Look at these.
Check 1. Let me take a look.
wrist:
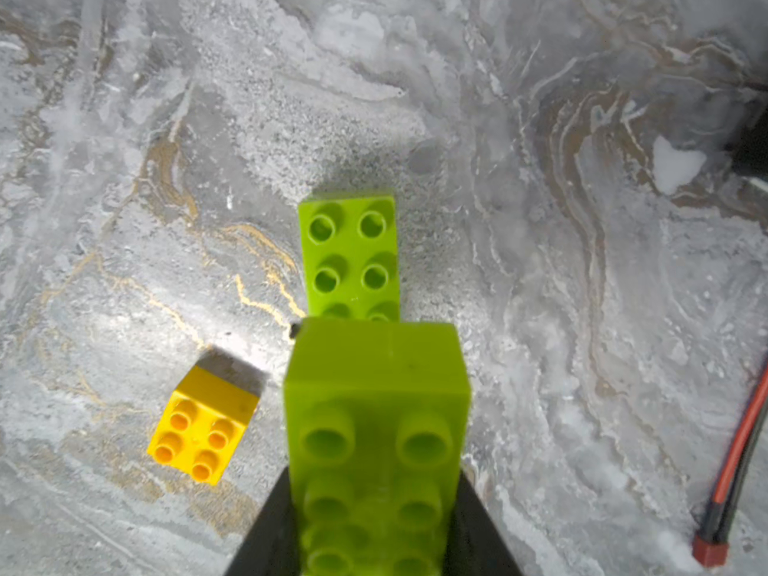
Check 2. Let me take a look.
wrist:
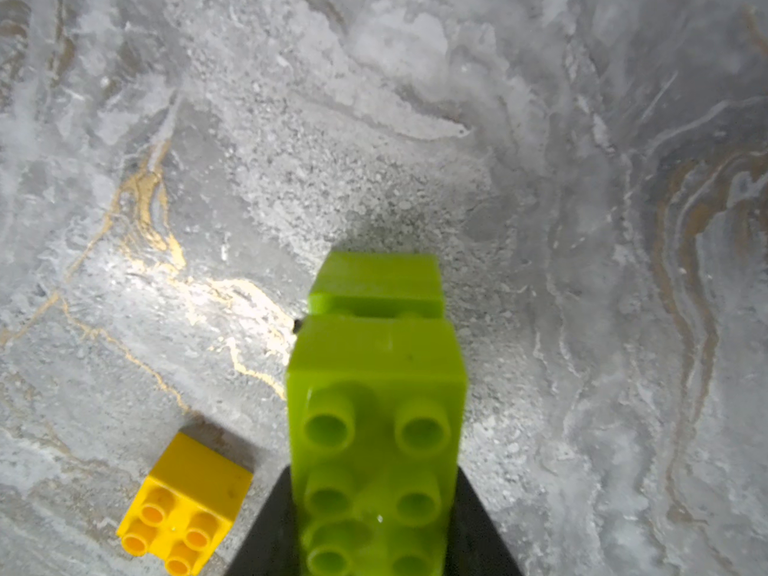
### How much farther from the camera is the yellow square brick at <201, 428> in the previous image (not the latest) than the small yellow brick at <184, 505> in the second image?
3.3 cm.

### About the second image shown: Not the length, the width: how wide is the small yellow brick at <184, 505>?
Approximately 3.1 cm.

